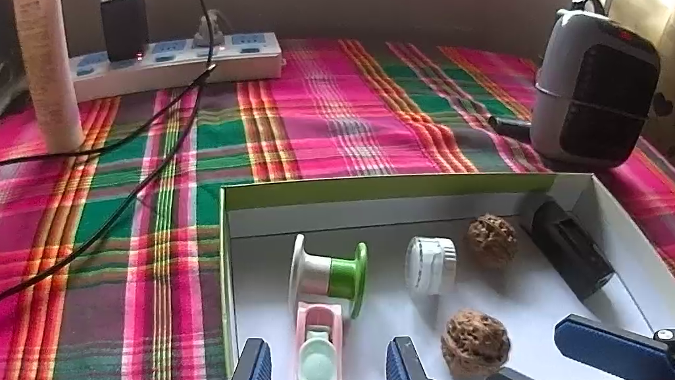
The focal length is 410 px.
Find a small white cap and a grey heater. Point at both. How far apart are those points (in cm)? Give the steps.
Small white cap: pixel (430, 265), depth ≈ 18.0 cm
Grey heater: pixel (595, 89), depth ≈ 24.9 cm
Gap across the image ≈ 20.8 cm
Depth gap = 24.9 - 18.0 = 6.9 cm
Straight-line distance = sqrt(gap across the image^2 + depth gap^2) = sqrt(20.8^2 + 6.9^2) = 21.9 cm
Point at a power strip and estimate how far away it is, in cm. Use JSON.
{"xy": [177, 62], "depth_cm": 33.0}
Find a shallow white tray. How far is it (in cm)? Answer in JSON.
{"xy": [625, 226], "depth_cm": 20.9}
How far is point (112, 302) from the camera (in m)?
0.179
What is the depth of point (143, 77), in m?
0.326
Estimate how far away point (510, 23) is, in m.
0.546
